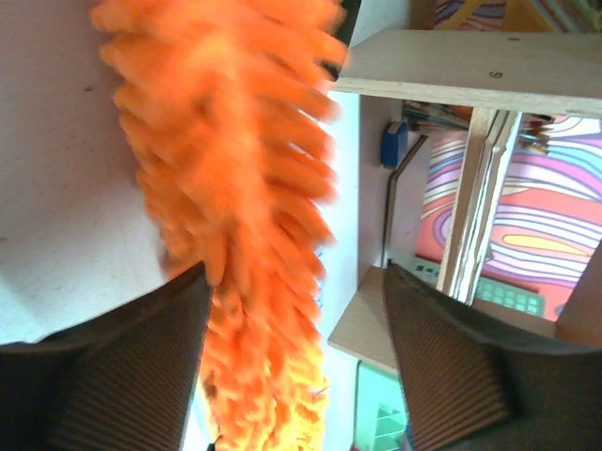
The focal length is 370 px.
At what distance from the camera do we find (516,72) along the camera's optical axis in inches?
8.90

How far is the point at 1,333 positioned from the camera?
13.0cm

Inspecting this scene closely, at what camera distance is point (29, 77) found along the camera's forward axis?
118mm

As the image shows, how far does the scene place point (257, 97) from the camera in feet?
0.428

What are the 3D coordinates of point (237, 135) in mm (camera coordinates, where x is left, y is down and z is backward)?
(22, -31, -129)

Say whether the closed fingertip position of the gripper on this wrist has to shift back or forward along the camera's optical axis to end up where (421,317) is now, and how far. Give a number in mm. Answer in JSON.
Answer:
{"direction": "back", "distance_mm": 47}

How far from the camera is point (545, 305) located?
0.769 meters

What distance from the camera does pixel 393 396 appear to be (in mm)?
638

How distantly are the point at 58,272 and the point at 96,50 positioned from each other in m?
0.085

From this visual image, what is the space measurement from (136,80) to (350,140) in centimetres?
26.3

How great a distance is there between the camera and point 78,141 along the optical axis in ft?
0.447

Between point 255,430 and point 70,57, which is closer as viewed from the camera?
point 70,57

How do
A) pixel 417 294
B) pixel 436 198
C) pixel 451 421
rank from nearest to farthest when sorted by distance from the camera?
pixel 451 421
pixel 417 294
pixel 436 198

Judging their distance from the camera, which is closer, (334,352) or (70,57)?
(70,57)

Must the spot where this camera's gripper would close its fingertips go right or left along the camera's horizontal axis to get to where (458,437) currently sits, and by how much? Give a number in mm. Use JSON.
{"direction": "right", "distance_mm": 36}

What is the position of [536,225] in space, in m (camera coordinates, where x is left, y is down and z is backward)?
(-0.441, 0.002, -0.686)

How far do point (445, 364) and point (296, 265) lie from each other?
0.075 metres

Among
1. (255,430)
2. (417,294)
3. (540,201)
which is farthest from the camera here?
(540,201)

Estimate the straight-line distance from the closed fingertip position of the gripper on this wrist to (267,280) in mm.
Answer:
13

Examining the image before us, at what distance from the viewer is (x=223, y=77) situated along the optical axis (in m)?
0.123

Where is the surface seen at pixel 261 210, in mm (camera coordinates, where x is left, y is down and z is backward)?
(15, -5, -142)

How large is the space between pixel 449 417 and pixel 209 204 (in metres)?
0.098

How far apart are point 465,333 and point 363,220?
38.9cm

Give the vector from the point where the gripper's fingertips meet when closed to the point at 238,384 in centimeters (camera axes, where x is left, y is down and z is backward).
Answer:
(2.8, 5.8, -2.6)

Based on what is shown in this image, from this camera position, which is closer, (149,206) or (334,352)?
(149,206)

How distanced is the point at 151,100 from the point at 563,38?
0.308 meters

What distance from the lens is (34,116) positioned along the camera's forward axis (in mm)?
121
